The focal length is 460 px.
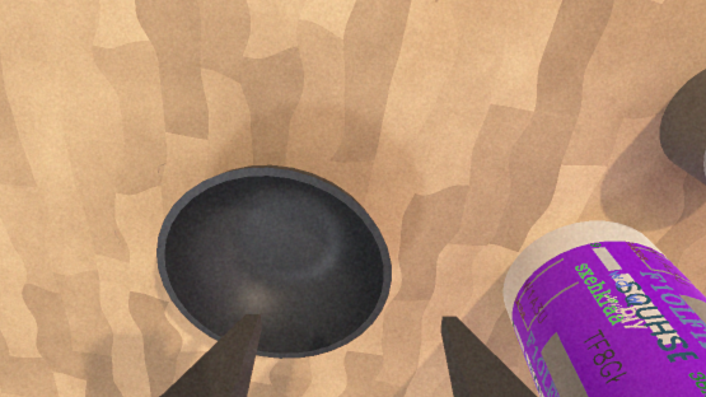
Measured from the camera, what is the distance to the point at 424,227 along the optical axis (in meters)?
0.193

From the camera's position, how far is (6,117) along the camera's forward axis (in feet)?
0.575

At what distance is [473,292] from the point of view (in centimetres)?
20.8

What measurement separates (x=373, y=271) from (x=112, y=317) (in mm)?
137

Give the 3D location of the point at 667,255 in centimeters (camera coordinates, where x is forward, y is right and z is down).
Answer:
(19.5, 13.4, 2.4)

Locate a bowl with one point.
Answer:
[275, 260]

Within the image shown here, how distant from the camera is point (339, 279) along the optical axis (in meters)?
0.196

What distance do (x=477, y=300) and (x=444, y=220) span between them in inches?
1.84

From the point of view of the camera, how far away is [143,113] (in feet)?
0.567

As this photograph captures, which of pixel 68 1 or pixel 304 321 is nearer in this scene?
pixel 68 1

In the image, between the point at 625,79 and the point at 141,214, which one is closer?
the point at 625,79

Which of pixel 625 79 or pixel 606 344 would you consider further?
pixel 625 79

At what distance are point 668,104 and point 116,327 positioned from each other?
25.9cm

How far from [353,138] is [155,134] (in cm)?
7.7

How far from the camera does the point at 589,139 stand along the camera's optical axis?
0.172 m

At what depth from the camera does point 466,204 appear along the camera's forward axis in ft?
0.613

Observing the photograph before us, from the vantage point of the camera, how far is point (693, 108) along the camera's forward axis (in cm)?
15.3

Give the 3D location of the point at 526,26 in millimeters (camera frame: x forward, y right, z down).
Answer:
(154, 58, -58)
